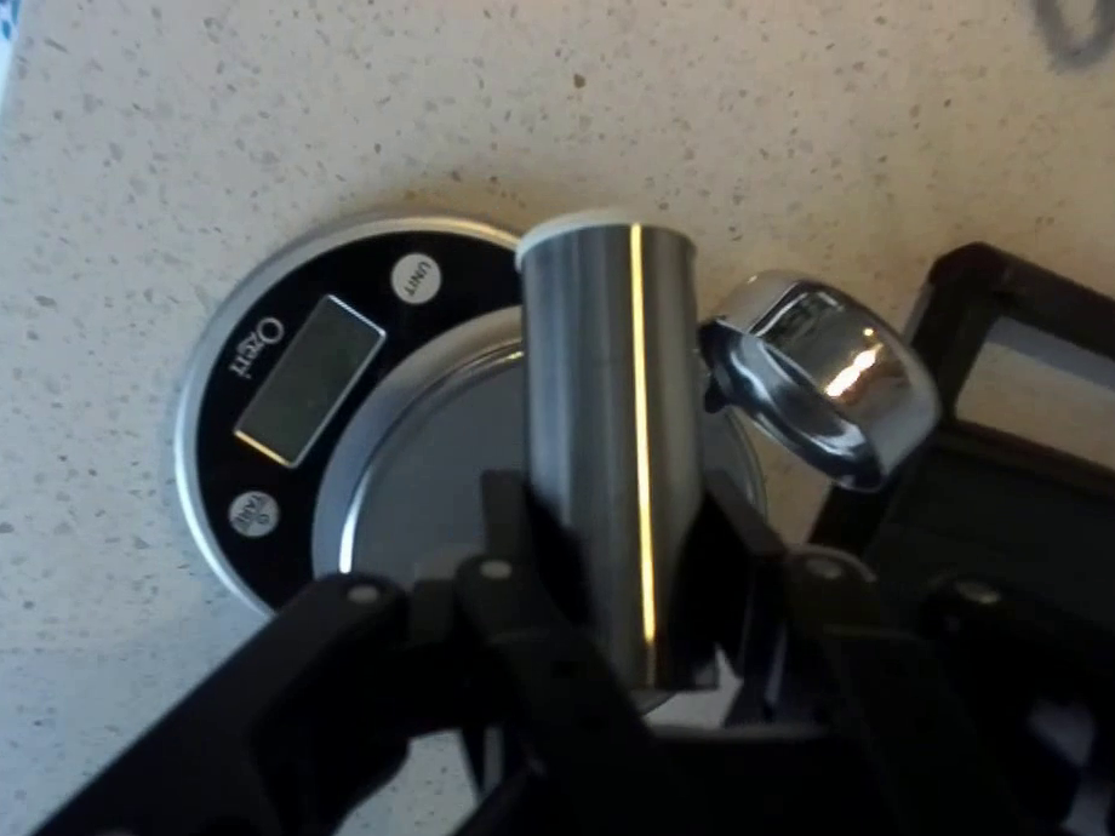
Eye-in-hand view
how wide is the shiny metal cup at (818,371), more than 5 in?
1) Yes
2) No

2)

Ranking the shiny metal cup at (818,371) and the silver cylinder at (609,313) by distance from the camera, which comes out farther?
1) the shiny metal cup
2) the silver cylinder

1)

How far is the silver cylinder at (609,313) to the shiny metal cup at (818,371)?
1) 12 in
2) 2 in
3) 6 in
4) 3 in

4)

